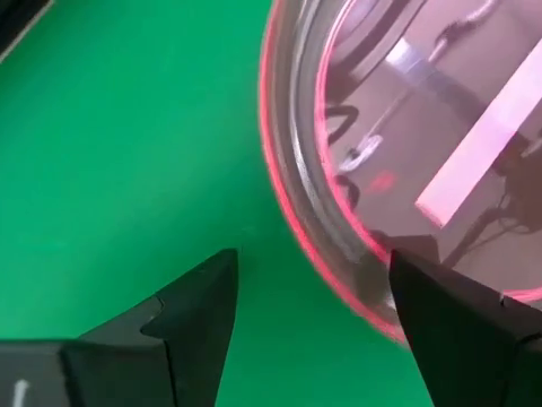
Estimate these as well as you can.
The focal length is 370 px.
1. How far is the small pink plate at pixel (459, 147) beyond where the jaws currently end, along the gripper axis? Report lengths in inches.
About 0.7 inches along the axis.
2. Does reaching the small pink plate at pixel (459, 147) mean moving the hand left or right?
It's right for the small pink plate at pixel (459, 147).
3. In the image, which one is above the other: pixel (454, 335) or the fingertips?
In the image, the fingertips are above pixel (454, 335).
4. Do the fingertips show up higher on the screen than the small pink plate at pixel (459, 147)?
No.
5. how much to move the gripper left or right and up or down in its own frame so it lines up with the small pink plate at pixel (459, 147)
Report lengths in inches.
Aligning the claw with the small pink plate at pixel (459, 147) in the gripper frame takes 1.8 inches right and 1.3 inches up.
